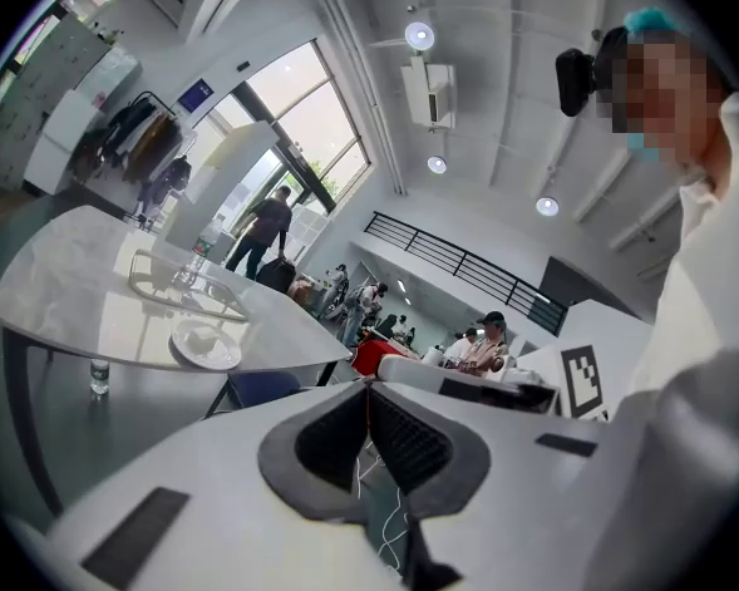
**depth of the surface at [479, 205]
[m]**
That's 4.9 m.

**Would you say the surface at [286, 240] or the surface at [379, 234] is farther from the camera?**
The surface at [379, 234] is further away.

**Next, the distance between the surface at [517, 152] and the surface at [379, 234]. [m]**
Straight line: 4.4 m.

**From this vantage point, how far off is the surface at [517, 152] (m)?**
About 3.3 m.

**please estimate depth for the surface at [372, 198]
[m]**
About 5.3 m.

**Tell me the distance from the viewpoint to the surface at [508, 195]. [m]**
4.6 m.

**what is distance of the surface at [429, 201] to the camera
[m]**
5.4 m or so.

